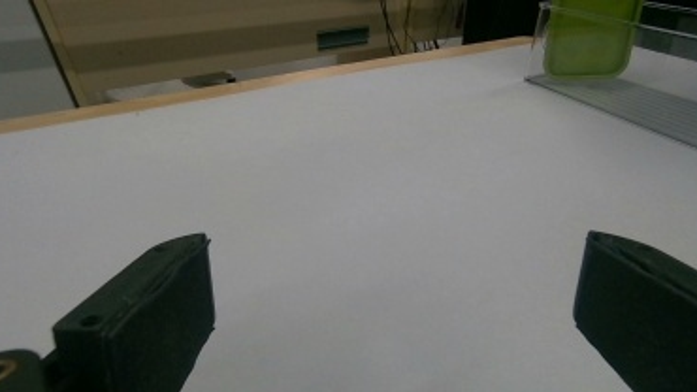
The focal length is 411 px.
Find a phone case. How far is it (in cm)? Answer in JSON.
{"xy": [586, 36], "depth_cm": 36.1}
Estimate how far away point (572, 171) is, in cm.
28.4
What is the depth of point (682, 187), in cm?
26.5
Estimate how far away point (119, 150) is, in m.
0.311
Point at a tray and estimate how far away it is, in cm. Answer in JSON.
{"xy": [665, 108], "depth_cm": 33.3}
